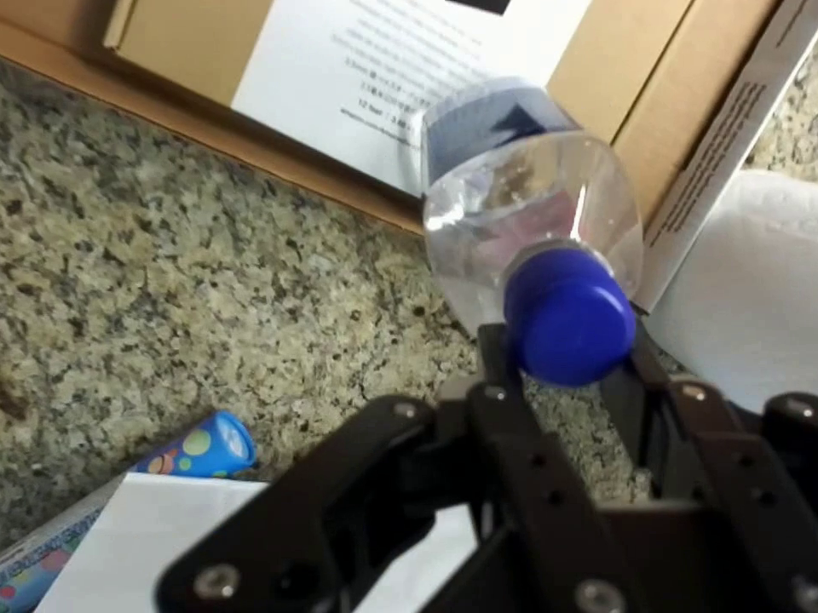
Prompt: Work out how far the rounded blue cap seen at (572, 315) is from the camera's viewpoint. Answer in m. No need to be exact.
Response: 0.14 metres

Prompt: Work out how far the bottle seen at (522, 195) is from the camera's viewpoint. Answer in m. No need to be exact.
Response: 0.18 metres

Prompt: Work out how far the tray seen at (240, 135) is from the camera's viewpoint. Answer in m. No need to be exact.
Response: 0.29 metres

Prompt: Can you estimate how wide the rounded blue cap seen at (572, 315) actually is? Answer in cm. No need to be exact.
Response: 3 centimetres

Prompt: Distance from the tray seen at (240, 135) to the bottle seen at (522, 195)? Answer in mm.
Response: 165 millimetres

